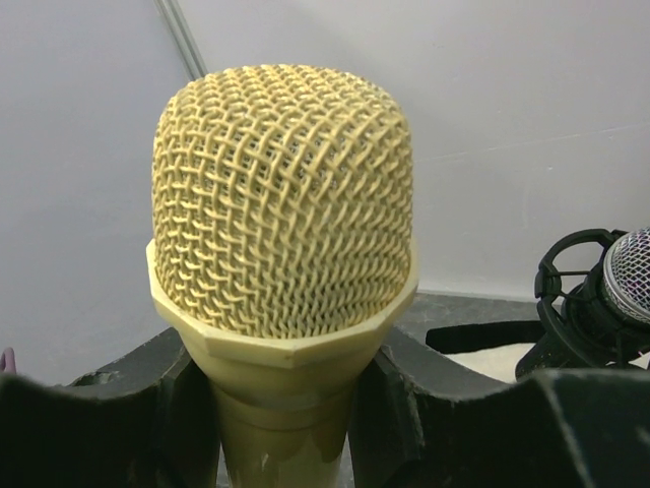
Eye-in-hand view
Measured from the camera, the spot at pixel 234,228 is 6.6 cm away.
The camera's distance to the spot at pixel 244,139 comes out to 6.4 cm.
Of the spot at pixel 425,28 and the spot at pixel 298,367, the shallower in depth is the spot at pixel 298,367.
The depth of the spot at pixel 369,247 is 7.0 cm.
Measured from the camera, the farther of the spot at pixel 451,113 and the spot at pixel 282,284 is the spot at pixel 451,113.
